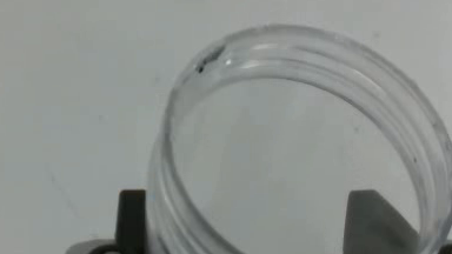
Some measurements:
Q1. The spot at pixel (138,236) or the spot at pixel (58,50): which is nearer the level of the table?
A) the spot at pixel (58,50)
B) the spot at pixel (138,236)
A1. A

